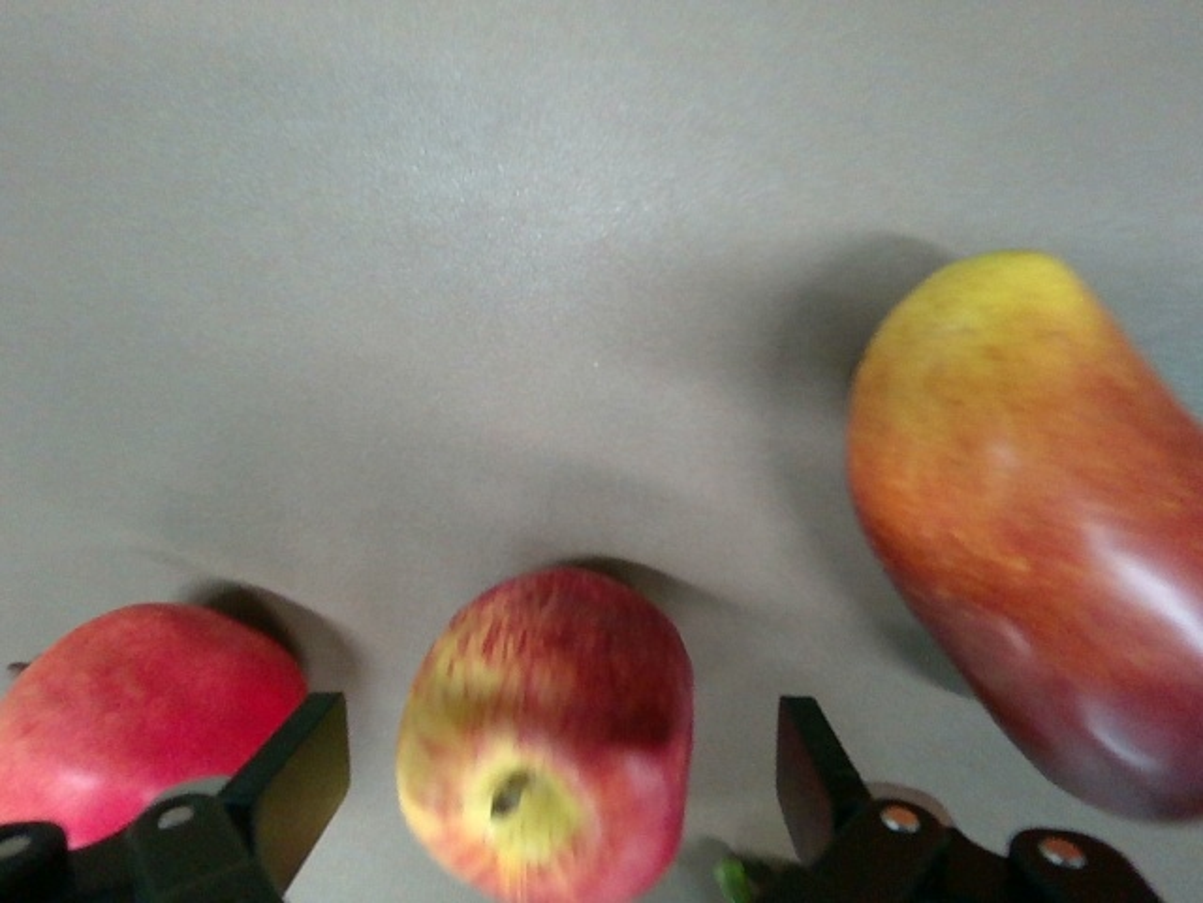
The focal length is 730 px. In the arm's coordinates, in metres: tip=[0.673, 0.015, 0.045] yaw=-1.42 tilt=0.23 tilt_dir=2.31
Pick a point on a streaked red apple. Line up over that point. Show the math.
Streaked red apple: at (156, 697)
Going straight down, the gripper lands at: (561, 735)
Offset right in the image ≈ -0.105 m
Offset up in the image ≈ 0.000 m
Image right, in the arm's axes = (cos(yaw), sin(yaw)) = (cos(-1.42), sin(-1.42)) = (0.150, -0.989)
Image up, in the arm's axes = (-sin(yaw), cos(yaw)) = (0.989, 0.150)
Move = offset right × image right + offset up × image up = -0.105 × (0.150, -0.989) + 0.000 × (0.989, 0.150) = (-0.016, 0.104) m
New position = tip + move = (0.673, 0.015) + (-0.016, 0.104) = (0.657, 0.119) m
Distance to move = √((-0.016)² + 0.104²) = 0.105 m
Lined up already (within 0.02 m)? 0.105 ≥ 0.02, so no
